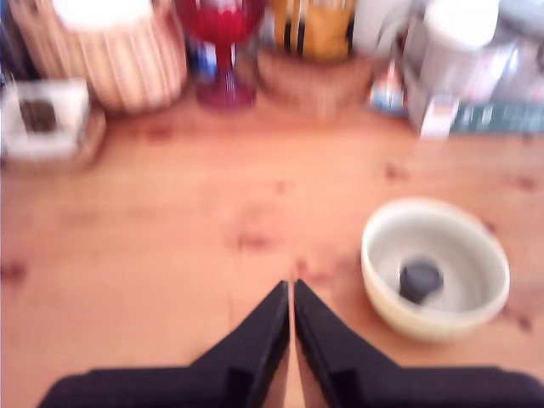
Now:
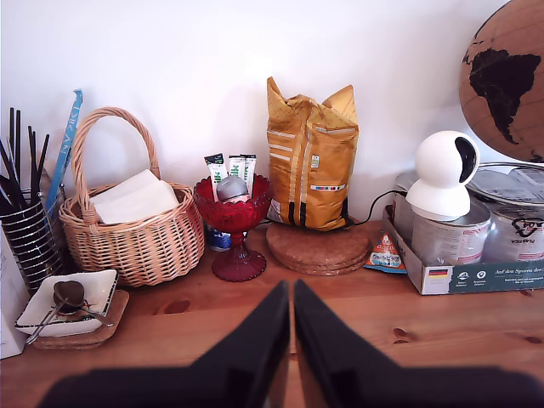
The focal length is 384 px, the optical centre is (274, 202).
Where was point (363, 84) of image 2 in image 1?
out of view
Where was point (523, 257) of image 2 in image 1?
[536, 98]
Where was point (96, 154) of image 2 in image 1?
out of view
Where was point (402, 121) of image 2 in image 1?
out of view
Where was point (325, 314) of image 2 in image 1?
on the gripper
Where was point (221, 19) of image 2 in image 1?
out of view
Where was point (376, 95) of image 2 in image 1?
out of view
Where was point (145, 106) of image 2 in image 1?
out of view
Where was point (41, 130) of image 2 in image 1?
out of view
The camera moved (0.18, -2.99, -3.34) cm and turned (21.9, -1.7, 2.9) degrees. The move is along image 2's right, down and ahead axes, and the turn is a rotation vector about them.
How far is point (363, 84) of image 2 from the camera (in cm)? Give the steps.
Match in image 1: out of view, so can't triangulate
Depth by eye ≈ 59.5 cm
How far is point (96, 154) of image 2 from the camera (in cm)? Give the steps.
Match in image 1: out of view, so can't triangulate
Depth by eye ≈ 62.4 cm
